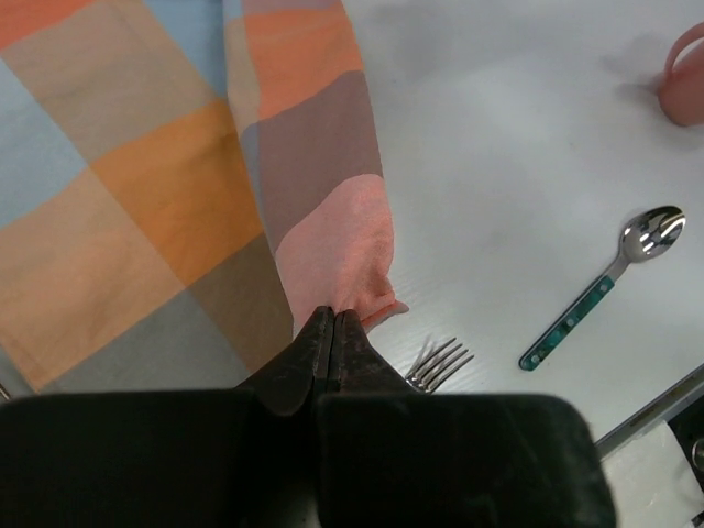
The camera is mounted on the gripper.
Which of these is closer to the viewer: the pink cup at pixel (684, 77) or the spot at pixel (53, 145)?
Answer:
The spot at pixel (53, 145)
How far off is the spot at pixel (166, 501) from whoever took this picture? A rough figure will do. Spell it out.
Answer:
Three centimetres
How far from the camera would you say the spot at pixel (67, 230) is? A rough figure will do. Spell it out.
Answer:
Twenty-eight centimetres
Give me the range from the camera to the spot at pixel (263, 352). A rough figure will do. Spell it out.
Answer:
Thirty centimetres
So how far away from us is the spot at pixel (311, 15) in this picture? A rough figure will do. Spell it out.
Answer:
Thirty centimetres
